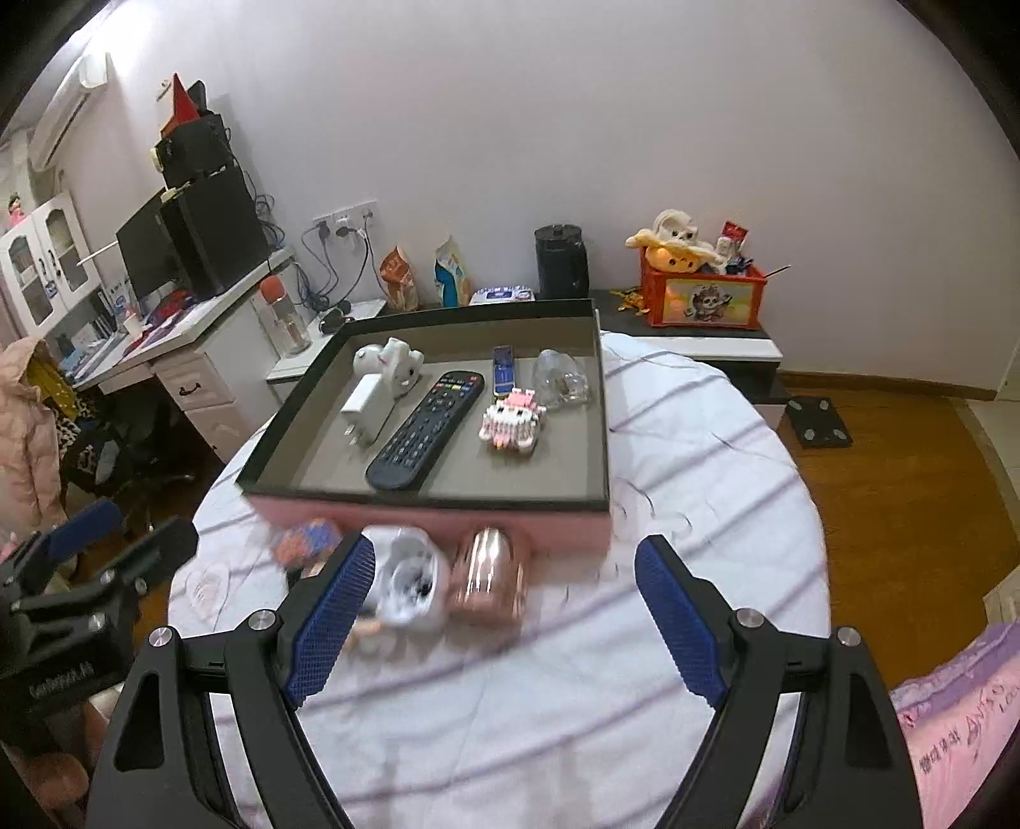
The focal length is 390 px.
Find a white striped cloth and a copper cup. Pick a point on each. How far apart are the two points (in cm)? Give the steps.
White striped cloth: pixel (572, 720), depth ≈ 17.0 cm
Copper cup: pixel (490, 571), depth ≈ 21.0 cm
Difference in the image plane ≈ 9.0 cm
Depth difference = 21.0 - 17.0 = 4.0 cm
Straight-line distance = √(difference in the image plane² + depth difference²) = √(9.0² + 4.0²) = 9.8 cm
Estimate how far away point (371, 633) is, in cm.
20.1
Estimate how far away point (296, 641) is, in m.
0.066
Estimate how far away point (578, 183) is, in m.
0.921
